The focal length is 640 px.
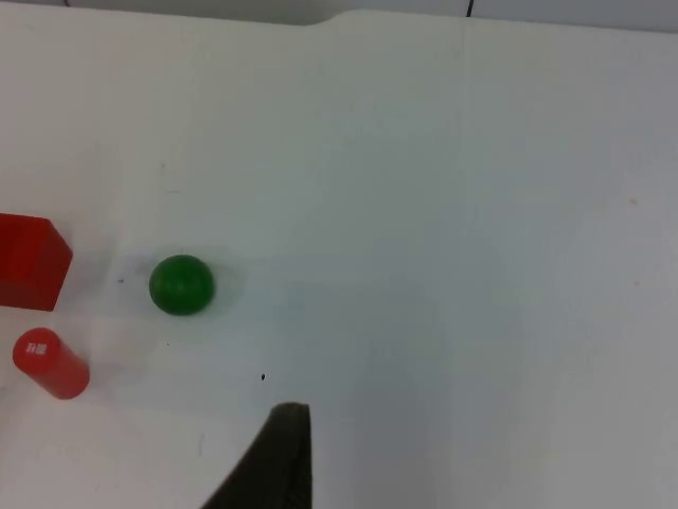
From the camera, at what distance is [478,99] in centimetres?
57.9

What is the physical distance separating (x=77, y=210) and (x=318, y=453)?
0.267 meters

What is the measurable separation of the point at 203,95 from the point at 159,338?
23.0 cm

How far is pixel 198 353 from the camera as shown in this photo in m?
0.456

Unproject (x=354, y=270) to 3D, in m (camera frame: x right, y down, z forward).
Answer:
(0.013, -0.001, 0.491)

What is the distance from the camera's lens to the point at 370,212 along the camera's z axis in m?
0.517

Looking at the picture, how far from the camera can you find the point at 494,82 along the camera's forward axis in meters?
0.589

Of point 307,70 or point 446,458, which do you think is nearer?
point 446,458

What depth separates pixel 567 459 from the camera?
16.84 inches

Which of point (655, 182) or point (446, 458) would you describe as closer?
point (446, 458)

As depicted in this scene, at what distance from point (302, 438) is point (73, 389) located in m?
0.373

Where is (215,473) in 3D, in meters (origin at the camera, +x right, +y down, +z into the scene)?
(-0.079, 0.129, 0.417)

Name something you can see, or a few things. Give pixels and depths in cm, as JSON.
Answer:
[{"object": "cylinder", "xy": [48, 364], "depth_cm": 38.8}, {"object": "cube", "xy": [31, 260], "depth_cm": 43.1}, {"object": "green ball", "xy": [181, 284], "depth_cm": 44.1}]

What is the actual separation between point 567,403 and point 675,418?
2.87 inches

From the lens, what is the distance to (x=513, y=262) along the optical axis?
0.499 m

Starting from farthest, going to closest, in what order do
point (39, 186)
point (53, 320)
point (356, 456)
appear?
point (39, 186) → point (53, 320) → point (356, 456)

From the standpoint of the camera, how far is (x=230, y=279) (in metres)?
0.484

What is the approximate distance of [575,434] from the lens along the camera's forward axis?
0.436 meters
